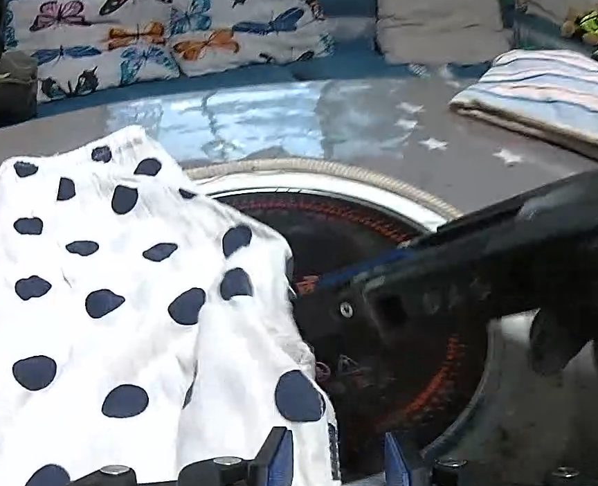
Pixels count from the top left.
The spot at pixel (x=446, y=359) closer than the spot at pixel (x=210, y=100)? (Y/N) Y.
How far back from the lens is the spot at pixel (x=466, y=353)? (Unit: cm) 25.0
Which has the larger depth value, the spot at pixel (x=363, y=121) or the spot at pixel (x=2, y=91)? spot at pixel (x=2, y=91)
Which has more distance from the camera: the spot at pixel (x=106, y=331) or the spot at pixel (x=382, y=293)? spot at pixel (x=106, y=331)
